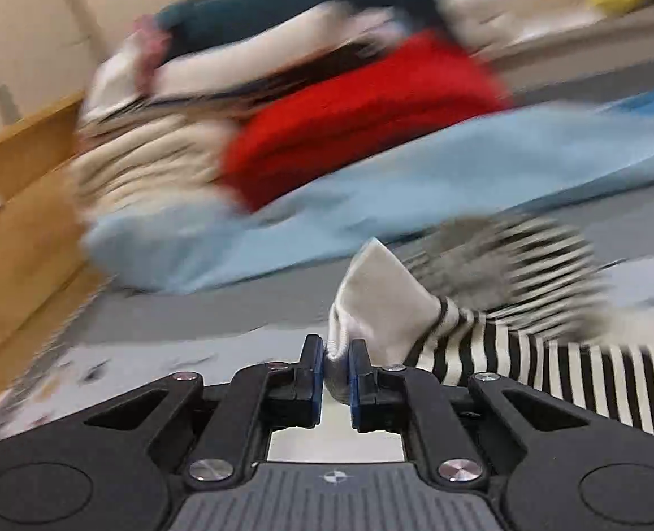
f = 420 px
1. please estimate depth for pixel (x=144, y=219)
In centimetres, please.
86.2
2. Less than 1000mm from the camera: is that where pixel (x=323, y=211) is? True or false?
true
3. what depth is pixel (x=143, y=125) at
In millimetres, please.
902
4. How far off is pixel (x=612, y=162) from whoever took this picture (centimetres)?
46.8
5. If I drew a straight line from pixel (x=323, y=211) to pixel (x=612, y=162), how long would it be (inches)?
18.8
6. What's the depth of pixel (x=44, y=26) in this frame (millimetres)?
1134
